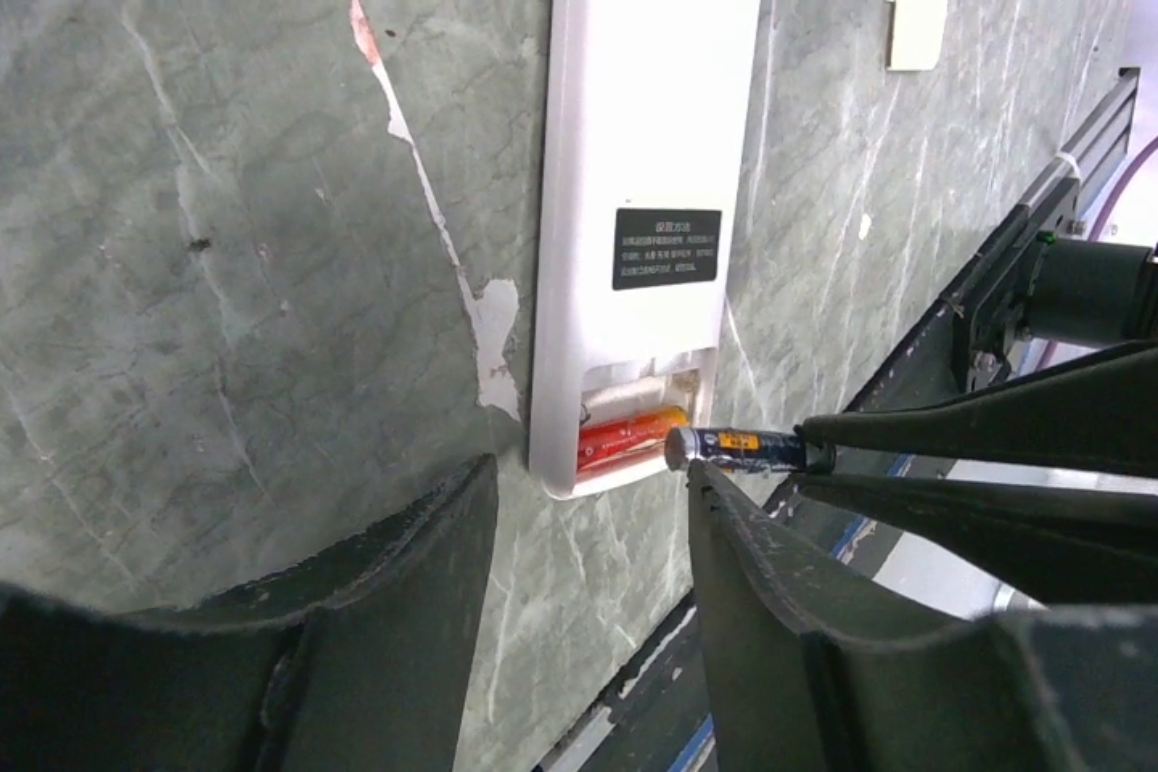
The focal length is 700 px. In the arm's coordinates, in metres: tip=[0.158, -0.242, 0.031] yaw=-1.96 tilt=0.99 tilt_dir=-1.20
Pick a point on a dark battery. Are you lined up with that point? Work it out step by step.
Dark battery: at (742, 451)
Going straight down, the gripper lands at: (556, 458)
Error right in the image: about 0.028 m
Error up in the image: about 0.002 m
Image right, in the arm's axes = (cos(yaw), sin(yaw)) = (cos(-1.96), sin(-1.96)) = (-0.379, -0.925)
Image up, in the arm's axes = (-sin(yaw), cos(yaw)) = (0.925, -0.379)
Move = error right * image right + error up * image up = 0.028 * (-0.379, -0.925) + 0.002 * (0.925, -0.379) = (-0.009, -0.027) m
Goal = tip + move = (0.158, -0.242) + (-0.009, -0.027) = (0.149, -0.269) m
Length of the move = sqrt((-0.009)^2 + (-0.027)^2) = 0.028 m
Lined up (within 0.02 m)? 0.028 >= 0.02, so no
